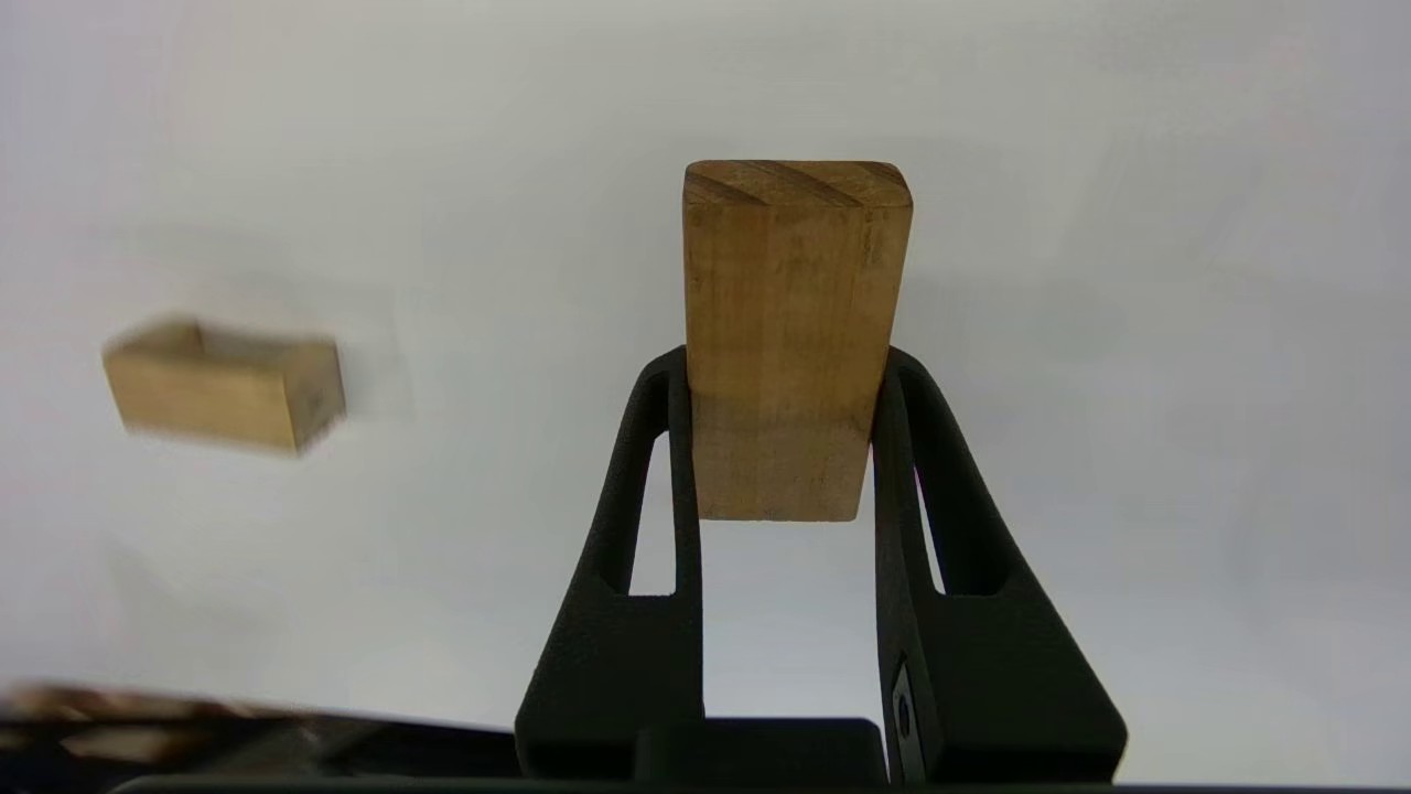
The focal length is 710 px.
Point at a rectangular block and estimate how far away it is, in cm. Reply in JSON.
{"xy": [796, 224], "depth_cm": 11.0}
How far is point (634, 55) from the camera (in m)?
0.21
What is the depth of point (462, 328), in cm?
25.4
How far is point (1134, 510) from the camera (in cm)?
26.8
